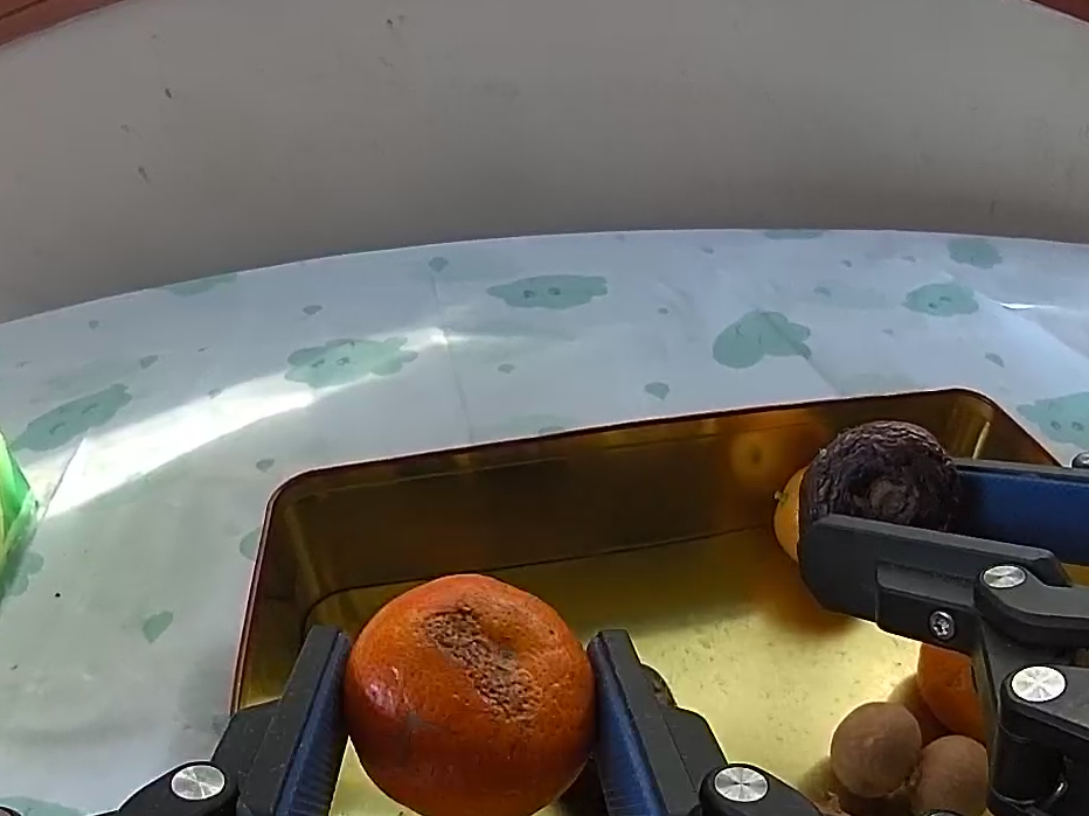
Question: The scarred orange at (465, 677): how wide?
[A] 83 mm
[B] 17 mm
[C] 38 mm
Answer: C

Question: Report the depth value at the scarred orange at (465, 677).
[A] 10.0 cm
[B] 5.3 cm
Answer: A

